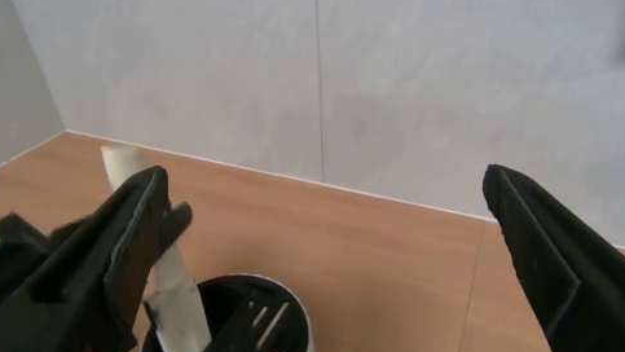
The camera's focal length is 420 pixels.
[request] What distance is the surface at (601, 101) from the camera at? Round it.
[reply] Roughly 0.60 metres.
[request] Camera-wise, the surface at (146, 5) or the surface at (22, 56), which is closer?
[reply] The surface at (146, 5).
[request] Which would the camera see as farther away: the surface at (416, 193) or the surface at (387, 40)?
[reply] The surface at (416, 193).
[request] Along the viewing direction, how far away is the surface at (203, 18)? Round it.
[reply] Roughly 0.77 metres.
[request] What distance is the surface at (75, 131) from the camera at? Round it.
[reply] Roughly 1.13 metres.
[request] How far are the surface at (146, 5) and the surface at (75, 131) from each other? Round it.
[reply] Roughly 0.50 metres.
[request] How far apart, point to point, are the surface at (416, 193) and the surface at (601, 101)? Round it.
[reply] Roughly 0.31 metres.
